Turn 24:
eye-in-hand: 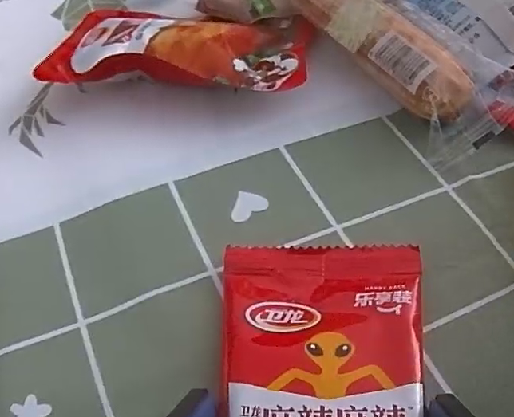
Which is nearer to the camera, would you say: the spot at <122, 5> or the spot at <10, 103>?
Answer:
spot at <10, 103>
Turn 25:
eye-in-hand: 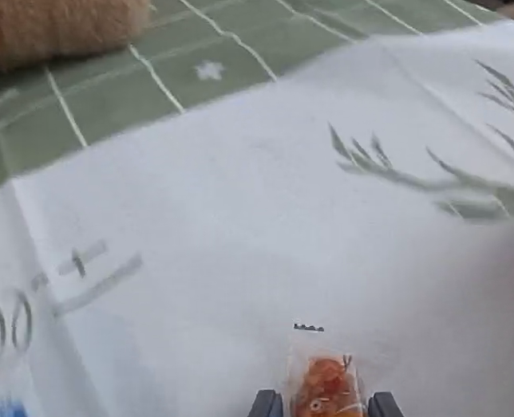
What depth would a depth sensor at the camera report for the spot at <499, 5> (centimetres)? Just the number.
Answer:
206.9
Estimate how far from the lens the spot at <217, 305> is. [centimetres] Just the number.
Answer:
19.6
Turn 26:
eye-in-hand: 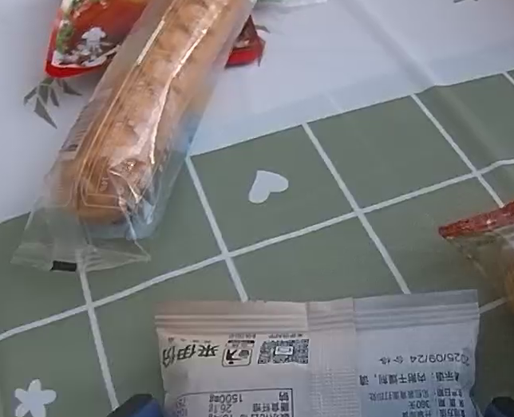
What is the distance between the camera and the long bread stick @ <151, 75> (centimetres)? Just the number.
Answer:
20.5
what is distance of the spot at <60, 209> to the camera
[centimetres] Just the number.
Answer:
19.1
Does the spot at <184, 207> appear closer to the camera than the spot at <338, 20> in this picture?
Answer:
Yes
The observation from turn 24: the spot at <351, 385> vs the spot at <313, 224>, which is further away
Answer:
spot at <313, 224>
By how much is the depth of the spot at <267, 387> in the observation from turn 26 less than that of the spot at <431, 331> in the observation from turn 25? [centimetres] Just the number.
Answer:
4.8
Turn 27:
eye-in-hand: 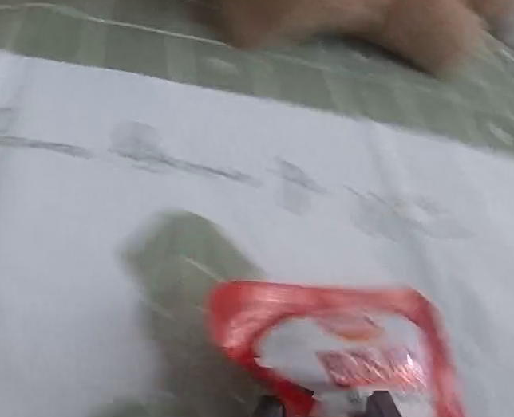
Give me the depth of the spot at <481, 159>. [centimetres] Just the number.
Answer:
34.1
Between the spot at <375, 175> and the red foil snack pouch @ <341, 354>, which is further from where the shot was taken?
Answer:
spot at <375, 175>
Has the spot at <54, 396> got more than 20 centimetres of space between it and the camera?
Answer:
No
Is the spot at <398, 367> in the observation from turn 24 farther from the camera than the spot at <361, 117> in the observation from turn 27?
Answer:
No
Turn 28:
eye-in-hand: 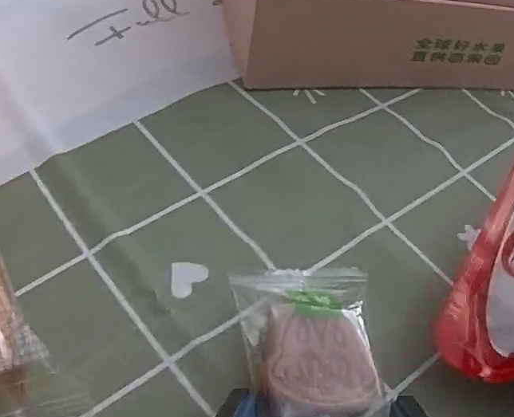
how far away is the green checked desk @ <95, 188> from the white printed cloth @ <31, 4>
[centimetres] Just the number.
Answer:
14.7
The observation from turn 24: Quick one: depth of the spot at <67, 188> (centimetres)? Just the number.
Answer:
23.5
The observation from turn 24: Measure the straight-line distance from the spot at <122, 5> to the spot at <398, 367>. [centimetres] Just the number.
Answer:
27.8
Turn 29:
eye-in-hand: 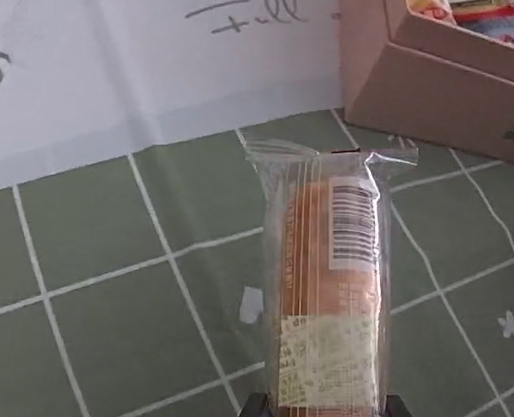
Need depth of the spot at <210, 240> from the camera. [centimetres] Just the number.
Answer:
22.5
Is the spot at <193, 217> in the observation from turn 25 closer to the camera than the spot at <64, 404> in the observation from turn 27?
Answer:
No
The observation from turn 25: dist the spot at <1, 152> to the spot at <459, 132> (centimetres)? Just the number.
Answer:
21.1
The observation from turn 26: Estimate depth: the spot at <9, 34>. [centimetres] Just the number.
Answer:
30.1
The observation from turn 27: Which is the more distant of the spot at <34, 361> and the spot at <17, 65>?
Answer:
spot at <17, 65>
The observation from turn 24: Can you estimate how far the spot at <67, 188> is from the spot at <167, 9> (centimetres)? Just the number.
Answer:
13.3
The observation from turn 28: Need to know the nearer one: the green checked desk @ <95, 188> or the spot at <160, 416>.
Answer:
spot at <160, 416>
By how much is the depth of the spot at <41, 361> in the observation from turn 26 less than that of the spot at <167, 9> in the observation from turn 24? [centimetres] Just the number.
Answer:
14.4
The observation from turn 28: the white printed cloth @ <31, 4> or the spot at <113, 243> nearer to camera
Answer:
spot at <113, 243>
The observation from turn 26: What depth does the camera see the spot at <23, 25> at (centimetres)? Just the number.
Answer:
30.4
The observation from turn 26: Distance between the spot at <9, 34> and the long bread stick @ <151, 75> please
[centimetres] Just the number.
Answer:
14.7
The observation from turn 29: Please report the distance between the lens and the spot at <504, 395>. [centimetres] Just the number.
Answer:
21.5
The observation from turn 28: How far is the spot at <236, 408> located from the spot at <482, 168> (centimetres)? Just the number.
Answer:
17.1
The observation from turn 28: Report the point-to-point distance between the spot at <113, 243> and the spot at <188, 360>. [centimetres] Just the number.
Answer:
5.2
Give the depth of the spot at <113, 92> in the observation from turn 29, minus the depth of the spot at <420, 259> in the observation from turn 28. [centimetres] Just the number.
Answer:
4.3
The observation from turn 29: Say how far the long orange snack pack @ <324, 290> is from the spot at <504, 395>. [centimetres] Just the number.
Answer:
12.3
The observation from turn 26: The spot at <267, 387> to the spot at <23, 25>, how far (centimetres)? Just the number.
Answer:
25.9
